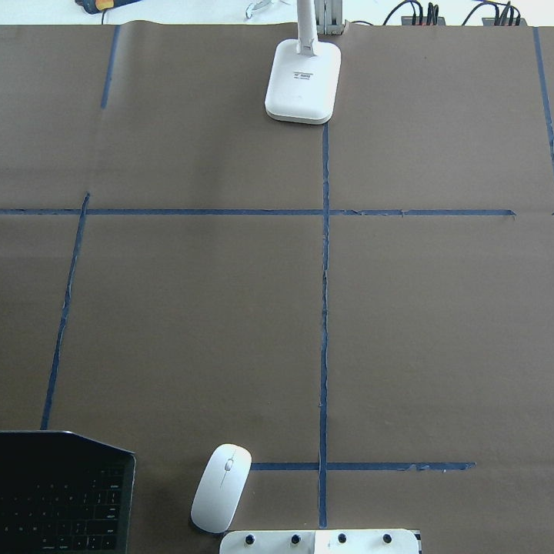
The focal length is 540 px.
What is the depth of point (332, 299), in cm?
84.6
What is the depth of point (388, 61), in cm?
101.6
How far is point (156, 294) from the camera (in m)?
0.847
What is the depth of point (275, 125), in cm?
95.7
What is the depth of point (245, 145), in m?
0.941
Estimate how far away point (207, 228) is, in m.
0.888
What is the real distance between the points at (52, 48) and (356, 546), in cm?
101.7
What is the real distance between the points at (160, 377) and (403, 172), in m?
0.516
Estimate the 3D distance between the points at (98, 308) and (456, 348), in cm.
55.4
